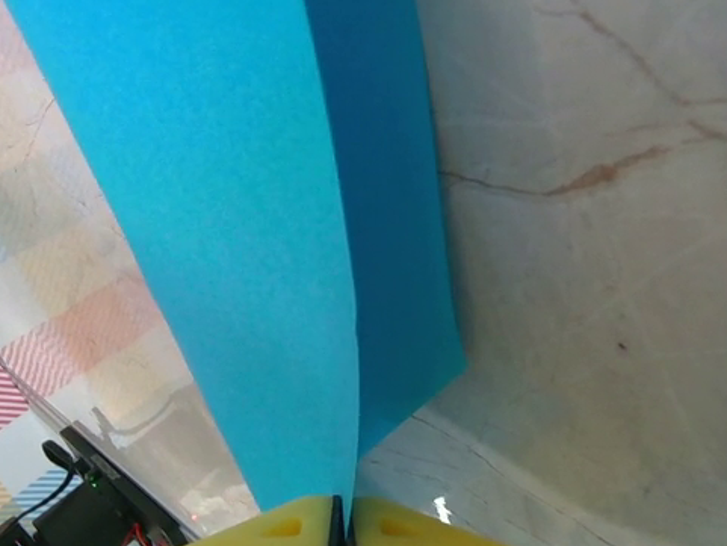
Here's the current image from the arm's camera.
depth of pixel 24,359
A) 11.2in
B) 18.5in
B) 18.5in
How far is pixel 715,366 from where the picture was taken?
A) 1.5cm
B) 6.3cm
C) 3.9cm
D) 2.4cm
B) 6.3cm
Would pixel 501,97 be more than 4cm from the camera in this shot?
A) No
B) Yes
B) Yes
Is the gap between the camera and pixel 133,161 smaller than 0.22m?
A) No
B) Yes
B) Yes
